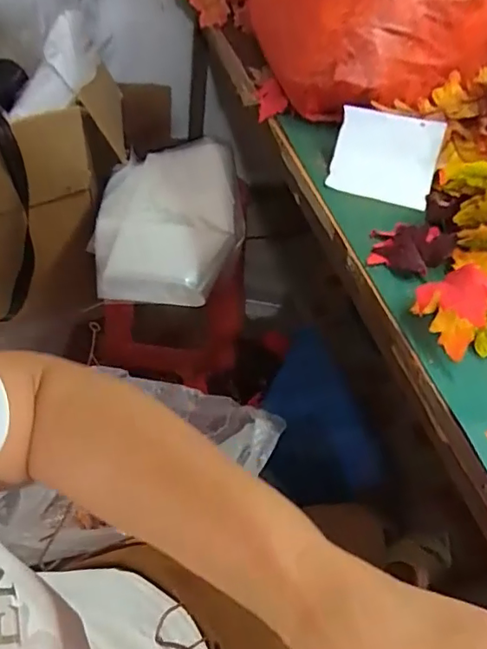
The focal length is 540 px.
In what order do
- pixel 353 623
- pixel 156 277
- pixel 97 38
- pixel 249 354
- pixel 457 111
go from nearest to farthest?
pixel 353 623
pixel 457 111
pixel 156 277
pixel 97 38
pixel 249 354

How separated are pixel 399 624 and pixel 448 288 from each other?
19.16 inches

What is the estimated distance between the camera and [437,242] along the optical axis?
65.3cm

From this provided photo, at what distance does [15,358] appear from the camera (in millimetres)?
328

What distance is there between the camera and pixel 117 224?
109.3 cm

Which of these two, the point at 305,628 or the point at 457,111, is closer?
the point at 305,628

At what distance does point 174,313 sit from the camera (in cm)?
140.8

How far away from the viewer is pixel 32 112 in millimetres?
1053

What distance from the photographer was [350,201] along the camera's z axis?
2.630 feet

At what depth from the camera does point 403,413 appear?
1318mm

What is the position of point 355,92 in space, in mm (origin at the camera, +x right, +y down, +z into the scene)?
(170, -356, 866)

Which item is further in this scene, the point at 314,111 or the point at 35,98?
the point at 35,98

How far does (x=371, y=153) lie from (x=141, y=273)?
0.467 m

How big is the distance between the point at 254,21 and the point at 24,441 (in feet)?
3.192

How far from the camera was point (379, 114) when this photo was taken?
0.814 metres

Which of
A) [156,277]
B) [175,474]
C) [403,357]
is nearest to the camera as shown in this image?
[175,474]

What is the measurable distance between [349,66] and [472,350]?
494 mm

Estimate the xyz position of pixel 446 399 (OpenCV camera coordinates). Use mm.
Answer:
(195, 74, 531)

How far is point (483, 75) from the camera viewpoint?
83.5cm

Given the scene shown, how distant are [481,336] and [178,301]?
2.096ft

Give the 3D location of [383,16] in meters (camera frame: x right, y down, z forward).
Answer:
(0.209, -0.463, 0.859)

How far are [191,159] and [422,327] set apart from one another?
781 mm
